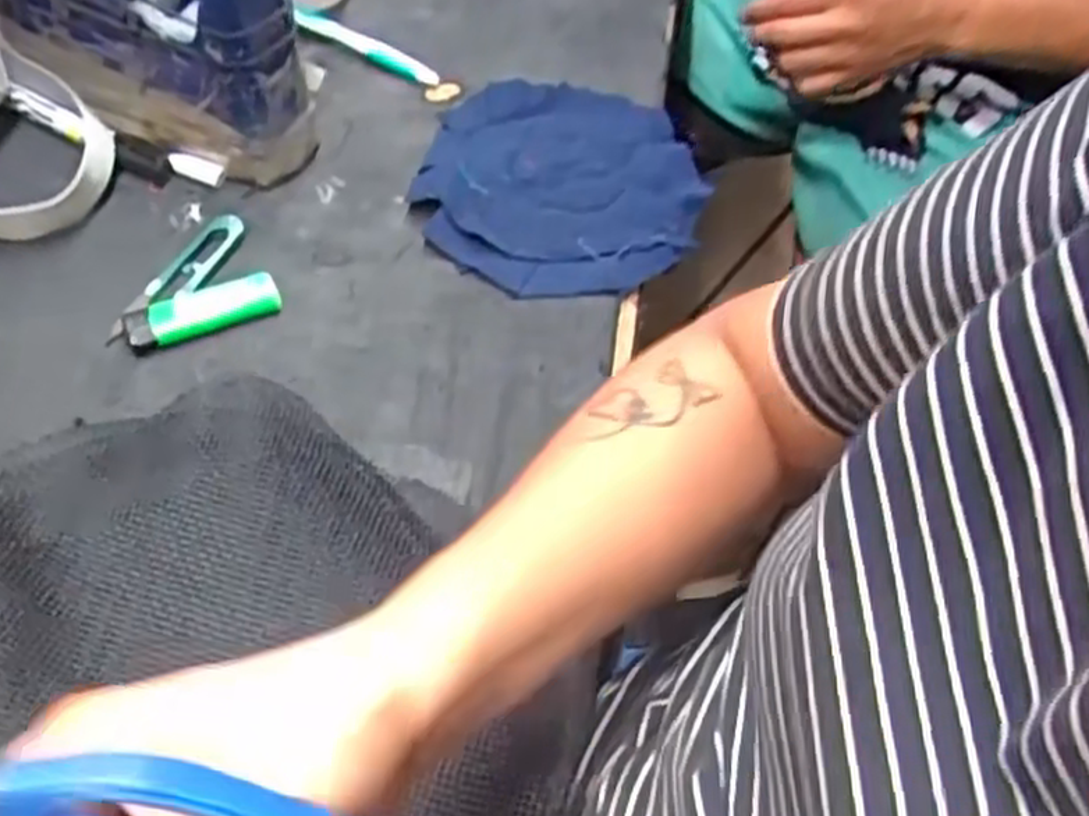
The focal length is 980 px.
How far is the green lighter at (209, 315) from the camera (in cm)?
52.4
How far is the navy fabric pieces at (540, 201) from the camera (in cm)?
59.2
